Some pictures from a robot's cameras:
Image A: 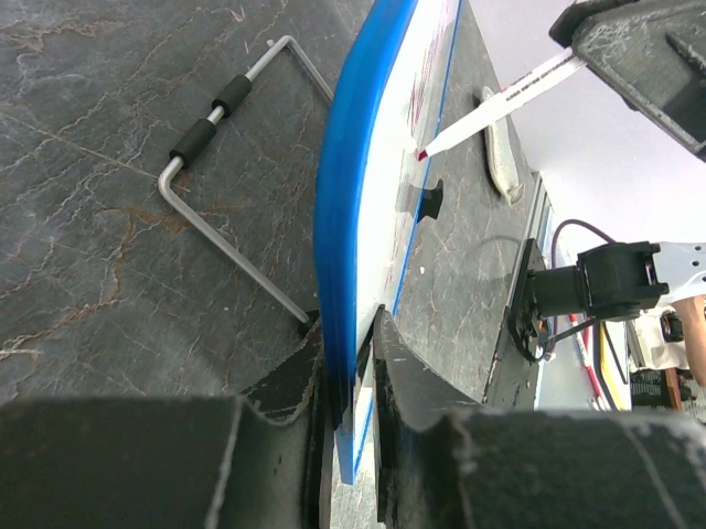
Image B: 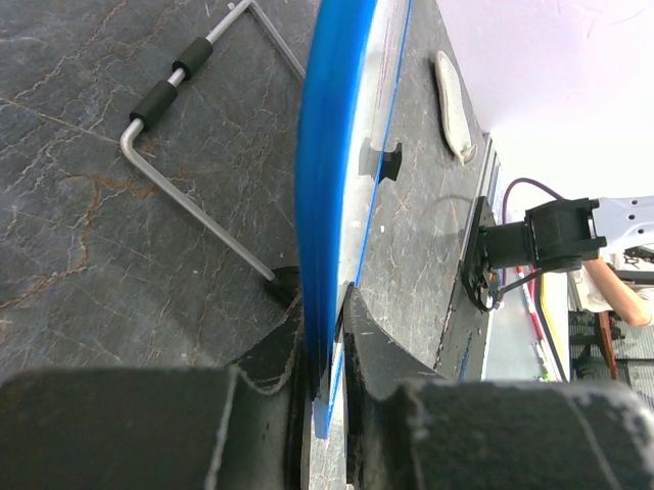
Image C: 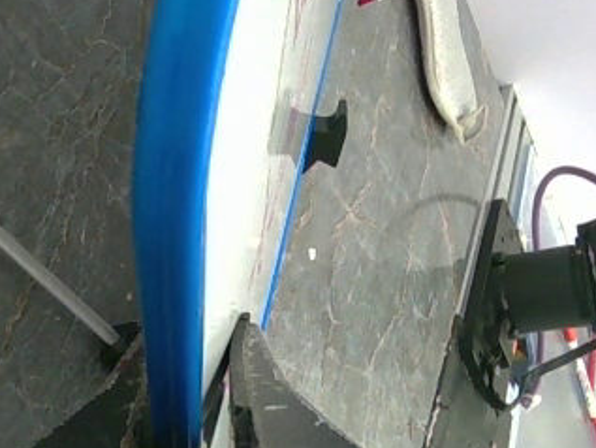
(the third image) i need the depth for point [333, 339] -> 37.1 cm.
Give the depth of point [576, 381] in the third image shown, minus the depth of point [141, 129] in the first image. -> 63.1 cm.
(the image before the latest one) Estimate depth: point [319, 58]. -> 6.3 cm.
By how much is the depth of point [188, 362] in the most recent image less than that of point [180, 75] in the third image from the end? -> 12.5 cm.
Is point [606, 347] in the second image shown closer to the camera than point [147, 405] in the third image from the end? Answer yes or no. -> No.
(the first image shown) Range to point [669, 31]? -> 16.4 cm.
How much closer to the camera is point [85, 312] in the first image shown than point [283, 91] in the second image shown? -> 11.8 cm.
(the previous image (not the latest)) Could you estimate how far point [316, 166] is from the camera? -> 6.8 cm.
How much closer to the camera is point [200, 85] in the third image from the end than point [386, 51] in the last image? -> 30.7 cm.
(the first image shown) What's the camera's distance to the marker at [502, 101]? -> 18.4 cm.
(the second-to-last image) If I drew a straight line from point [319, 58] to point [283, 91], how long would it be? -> 22.6 cm.
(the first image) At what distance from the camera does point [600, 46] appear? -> 16.5 cm.
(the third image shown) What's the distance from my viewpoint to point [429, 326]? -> 48.7 cm.
